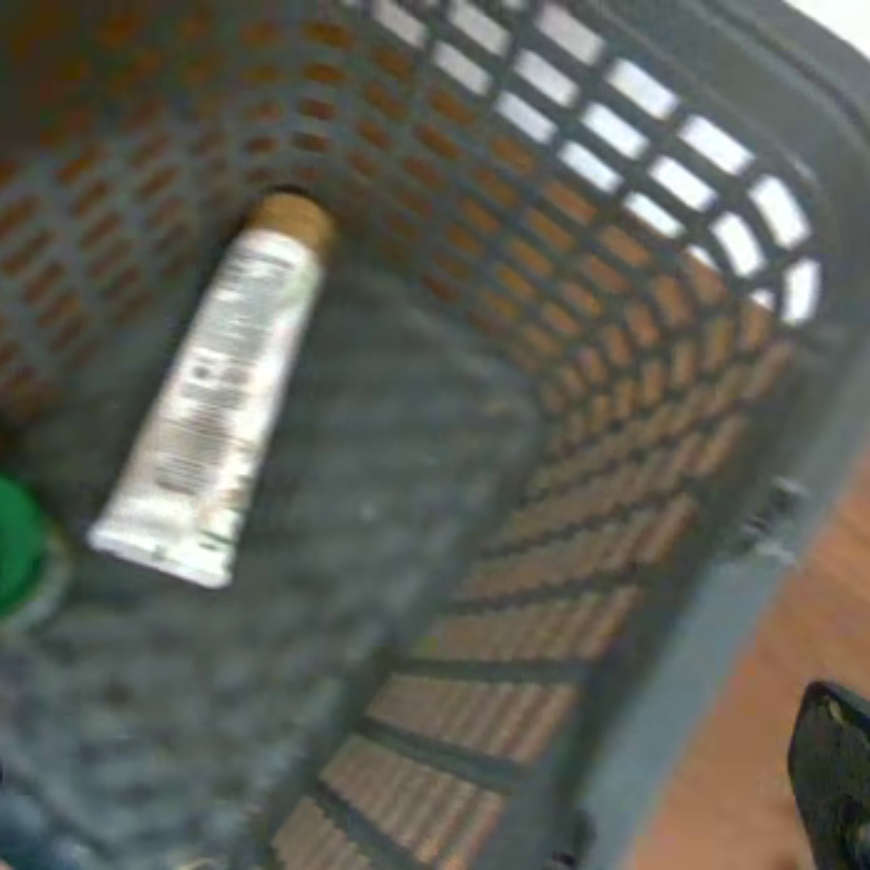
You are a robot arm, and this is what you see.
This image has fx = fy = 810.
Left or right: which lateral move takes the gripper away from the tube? right
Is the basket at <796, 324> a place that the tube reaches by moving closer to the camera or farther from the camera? closer
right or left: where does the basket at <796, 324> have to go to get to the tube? left
